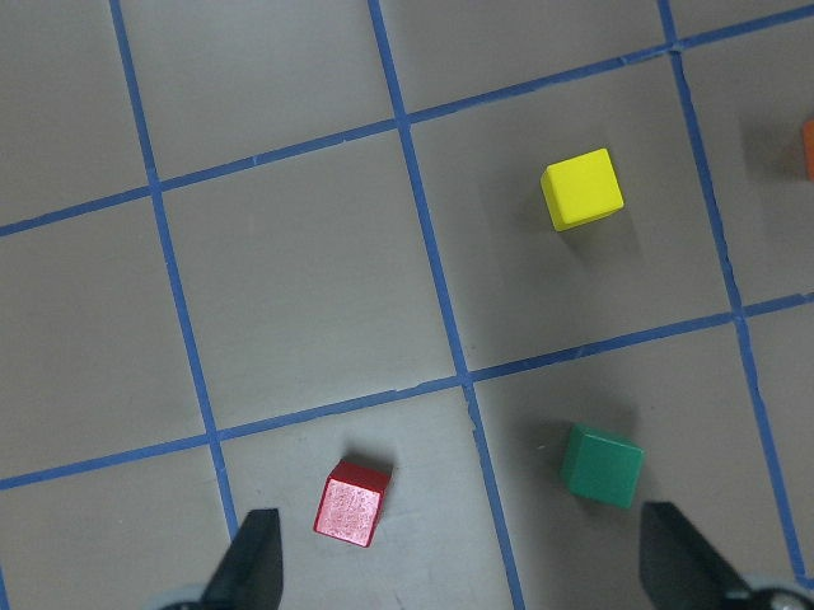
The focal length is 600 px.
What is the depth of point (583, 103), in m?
0.509
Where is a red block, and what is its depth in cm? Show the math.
Position in the image: (351, 501)
Opposite edges: (340, 539), (362, 466)
Span in pixels = sqrt((362 - 340)^2 + (539 - 466)^2) = 76 px
Physical span ≈ 6.3 cm
Depth = focal length * physical span / span in pixels = 600 * 6.3 / 76 = 49.7 cm
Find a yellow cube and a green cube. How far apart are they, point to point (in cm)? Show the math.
Yellow cube: at (580, 187), depth ≈ 47.0 cm
Green cube: at (600, 470), depth ≈ 46.9 cm
Offset across the image ≈ 22.4 cm
Depth offset = 47.0 - 46.9 = 0.1 cm
Straight-line distance = sqrt(offset across the image^2 + depth offset^2) = sqrt(22.4^2 + 0.1^2) = 22.4 cm
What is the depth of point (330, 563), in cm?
54.6
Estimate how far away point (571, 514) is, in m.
0.527
